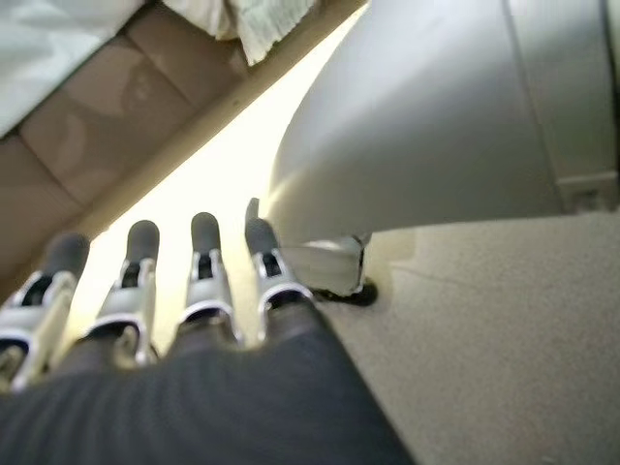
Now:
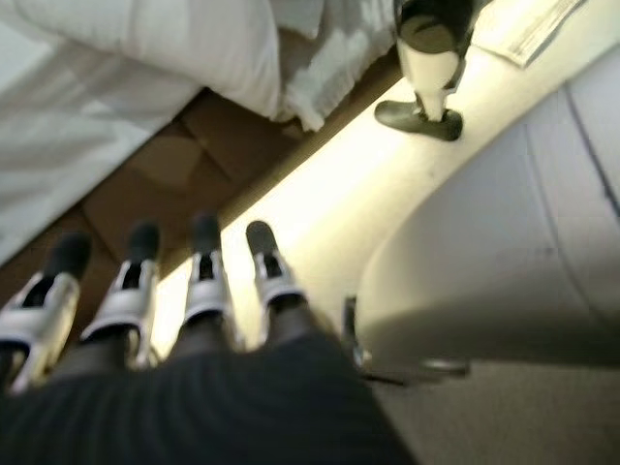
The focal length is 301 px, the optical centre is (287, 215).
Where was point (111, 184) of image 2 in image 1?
[51, 106]
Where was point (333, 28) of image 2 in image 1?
out of view
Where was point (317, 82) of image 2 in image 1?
out of view
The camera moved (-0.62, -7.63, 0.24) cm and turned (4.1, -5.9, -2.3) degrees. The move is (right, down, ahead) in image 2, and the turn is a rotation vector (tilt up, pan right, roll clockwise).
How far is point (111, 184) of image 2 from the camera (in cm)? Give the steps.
Match in image 1: (51, 106)
Lens distortion: too large to triangulate
Depth: about 42.8 cm
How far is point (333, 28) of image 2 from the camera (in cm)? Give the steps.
Match in image 1: out of view, so can't triangulate
Depth: about 41.2 cm
